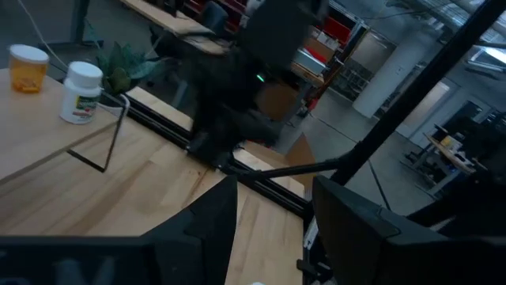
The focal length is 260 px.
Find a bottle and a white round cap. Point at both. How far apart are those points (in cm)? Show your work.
Bottle: at (84, 74), depth ≈ 39.8 cm
White round cap: at (27, 54), depth ≈ 40.4 cm
Gap across the image ≈ 10.2 cm
Depth gap = 40.4 - 39.8 = 0.6 cm
Total distance = √(gap across the image² + depth gap²) = √(10.2² + 0.6²) = 10.2 cm
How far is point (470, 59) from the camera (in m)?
5.250
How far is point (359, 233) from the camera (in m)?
0.069
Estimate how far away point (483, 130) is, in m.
4.937
